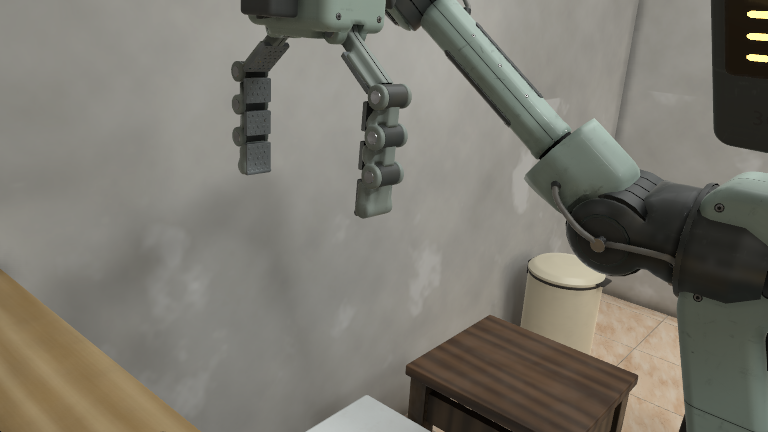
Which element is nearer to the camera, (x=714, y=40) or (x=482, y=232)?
(x=714, y=40)

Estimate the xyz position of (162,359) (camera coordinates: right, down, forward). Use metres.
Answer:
(-0.410, 0.266, 1.155)

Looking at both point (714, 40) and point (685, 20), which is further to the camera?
point (685, 20)

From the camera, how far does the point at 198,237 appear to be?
1.146 meters

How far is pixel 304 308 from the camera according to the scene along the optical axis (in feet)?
4.638

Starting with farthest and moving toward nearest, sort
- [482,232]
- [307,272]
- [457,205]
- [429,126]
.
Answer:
[482,232] > [457,205] > [429,126] > [307,272]

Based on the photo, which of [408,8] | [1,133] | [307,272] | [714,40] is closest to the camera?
[714,40]

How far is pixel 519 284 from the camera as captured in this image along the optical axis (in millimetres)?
2249

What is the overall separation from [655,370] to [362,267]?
4.142 ft

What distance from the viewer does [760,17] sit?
1.496 ft

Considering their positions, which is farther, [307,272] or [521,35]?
[521,35]

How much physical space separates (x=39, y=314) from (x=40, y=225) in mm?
207

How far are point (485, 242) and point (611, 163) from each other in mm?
1366

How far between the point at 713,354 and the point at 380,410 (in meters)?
0.798

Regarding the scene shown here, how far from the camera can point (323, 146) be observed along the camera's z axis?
4.360 feet

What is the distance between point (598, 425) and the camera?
1.177m

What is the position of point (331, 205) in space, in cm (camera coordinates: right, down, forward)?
(-11.7, -2.3, 139.5)

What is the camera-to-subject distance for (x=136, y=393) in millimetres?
632

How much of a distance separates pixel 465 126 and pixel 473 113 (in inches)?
1.86

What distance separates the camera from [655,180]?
644 millimetres

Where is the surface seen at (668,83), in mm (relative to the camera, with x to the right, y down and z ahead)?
(1097, -511, 2406)

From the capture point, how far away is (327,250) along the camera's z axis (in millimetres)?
1423

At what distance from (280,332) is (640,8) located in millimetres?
1923
